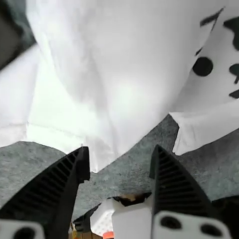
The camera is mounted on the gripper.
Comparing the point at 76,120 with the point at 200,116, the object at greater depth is the point at 200,116.
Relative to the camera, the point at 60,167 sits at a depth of 11.1 cm.
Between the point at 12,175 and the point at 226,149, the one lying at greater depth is the point at 226,149.
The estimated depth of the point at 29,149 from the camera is 18.6 cm.
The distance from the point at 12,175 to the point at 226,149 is 21.0 cm.
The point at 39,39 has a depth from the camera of 12.6 cm.
